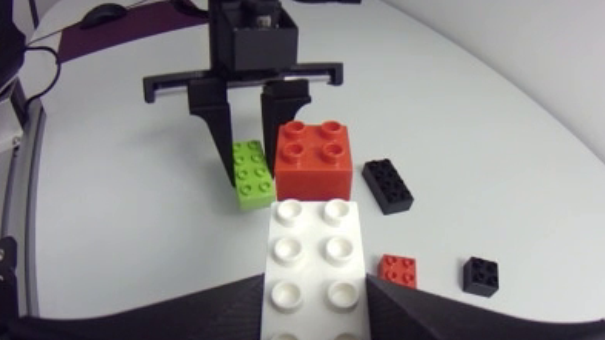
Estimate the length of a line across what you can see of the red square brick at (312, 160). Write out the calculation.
Actual span: about 3.3 cm
Edge pixels: (276, 160), (351, 160)
Span in pixels = 351 - 276 = 75 px
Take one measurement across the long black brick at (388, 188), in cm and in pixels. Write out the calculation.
Actual span: about 6.5 cm
Edge pixels: (372, 160), (401, 211)
Span in pixels = sqrt((401 - 372)^2 + (211 - 160)^2) = 59 px
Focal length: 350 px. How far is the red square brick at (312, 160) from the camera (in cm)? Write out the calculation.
Distance = focal length * actual span / span in pixels = 350 * 3.3 / 75 = 15.4 cm
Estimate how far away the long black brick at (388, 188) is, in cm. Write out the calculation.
Distance = focal length * actual span / span in pixels = 350 * 6.5 / 59 = 38.6 cm
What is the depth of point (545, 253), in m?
0.353
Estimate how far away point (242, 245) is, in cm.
31.8
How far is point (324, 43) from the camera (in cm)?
64.1
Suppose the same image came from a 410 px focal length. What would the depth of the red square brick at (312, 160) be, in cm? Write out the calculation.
Distance = focal length * actual span / span in pixels = 410 * 3.3 / 75 = 18.0 cm
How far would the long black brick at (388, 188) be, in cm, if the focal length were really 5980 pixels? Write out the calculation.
Distance = focal length * actual span / span in pixels = 5980 * 6.5 / 59 = 658.8 cm
